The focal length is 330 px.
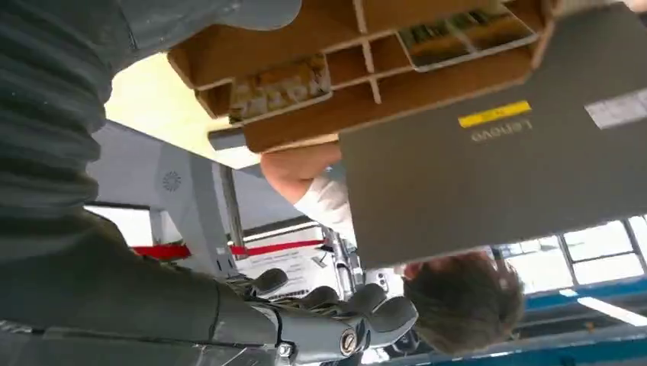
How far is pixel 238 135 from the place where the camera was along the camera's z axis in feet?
1.407

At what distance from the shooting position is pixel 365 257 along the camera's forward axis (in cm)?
31.2

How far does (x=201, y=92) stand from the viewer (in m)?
0.182

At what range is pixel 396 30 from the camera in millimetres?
168

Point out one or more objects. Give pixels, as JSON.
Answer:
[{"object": "box", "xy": [320, 130]}]
